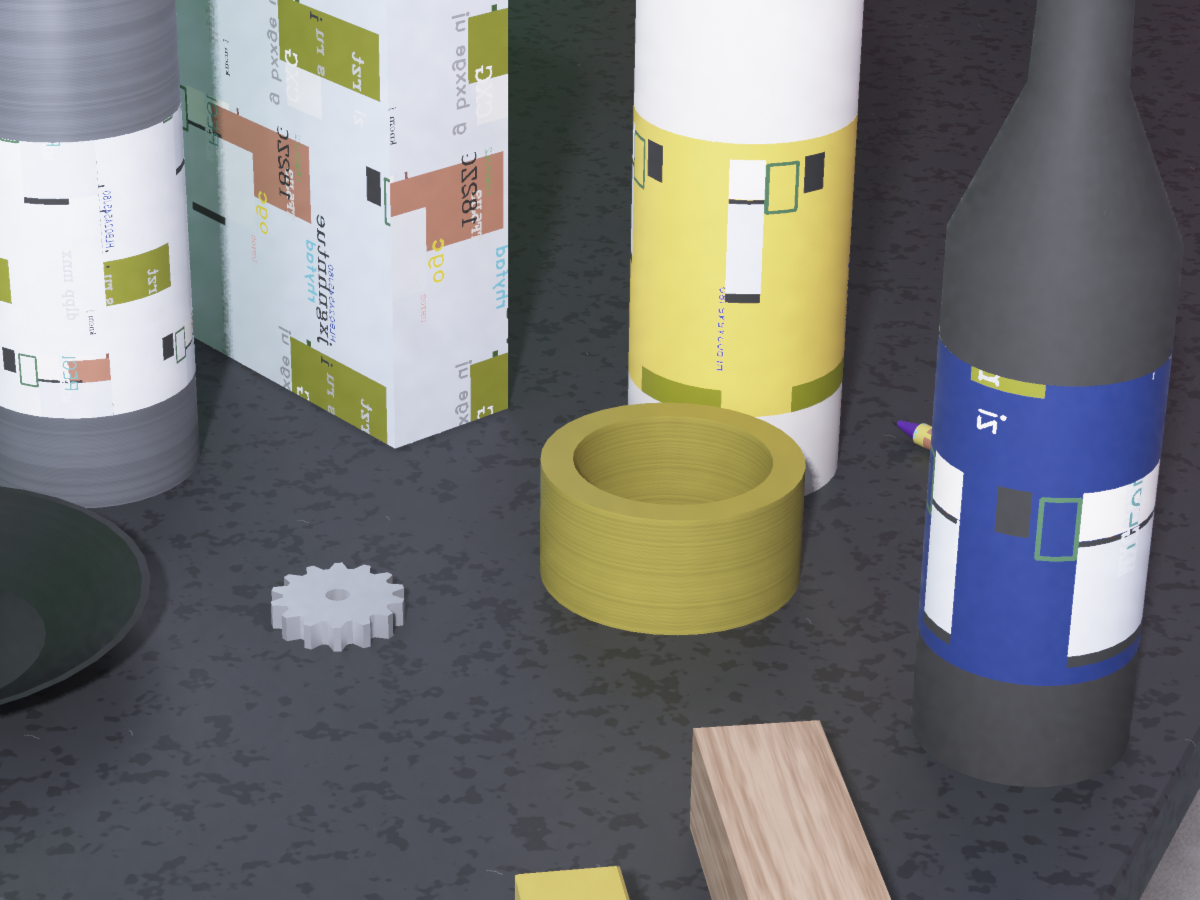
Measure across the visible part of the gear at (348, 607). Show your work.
True size ≈ 4.9 cm
Edges: (271, 607), (403, 607)
Apparent size = 403 - 271 = 132 px
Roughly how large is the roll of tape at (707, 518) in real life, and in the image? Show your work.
True size ≈ 9.8 cm
Edges: (540, 518), (802, 518)
Apparent size = 802 - 540 = 262 px
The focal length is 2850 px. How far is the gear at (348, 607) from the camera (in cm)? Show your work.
Depth = focal length * true size / apparent size = 2850 * 4.9 / 132 = 105.8 cm
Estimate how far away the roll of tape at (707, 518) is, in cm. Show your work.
Depth = focal length * true size / apparent size = 2850 * 9.8 / 262 = 106.6 cm
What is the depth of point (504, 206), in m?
1.19
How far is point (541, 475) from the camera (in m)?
1.08
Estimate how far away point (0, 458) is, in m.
1.15
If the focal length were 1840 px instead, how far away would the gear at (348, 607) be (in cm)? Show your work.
Depth = focal length * true size / apparent size = 1840 * 4.9 / 132 = 68.3 cm
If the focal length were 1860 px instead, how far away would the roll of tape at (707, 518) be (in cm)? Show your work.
Depth = focal length * true size / apparent size = 1860 * 9.8 / 262 = 69.6 cm
